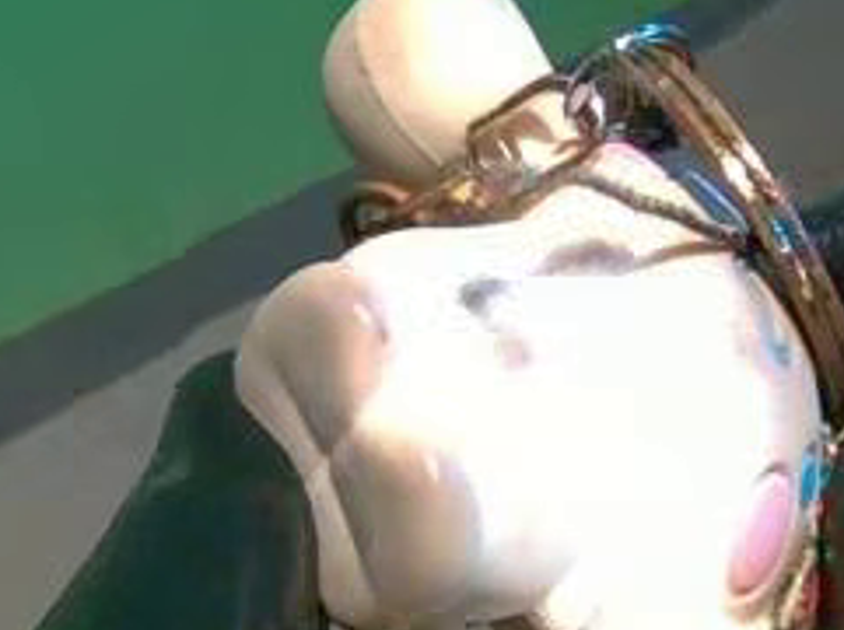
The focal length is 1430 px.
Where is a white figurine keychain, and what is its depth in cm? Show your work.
Location: (562, 400)
Endpoints: (241, 355), (816, 522)
Size in the image = √((816 - 241)² + (522 - 355)²) = 599 px
True size ≈ 3.6 cm
Distance from the camera = focal length · true size / size in the image = 1430 · 3.6 / 599 = 8.6 cm
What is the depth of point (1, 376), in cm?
40.9
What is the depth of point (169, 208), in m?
0.398
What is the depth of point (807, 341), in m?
0.093
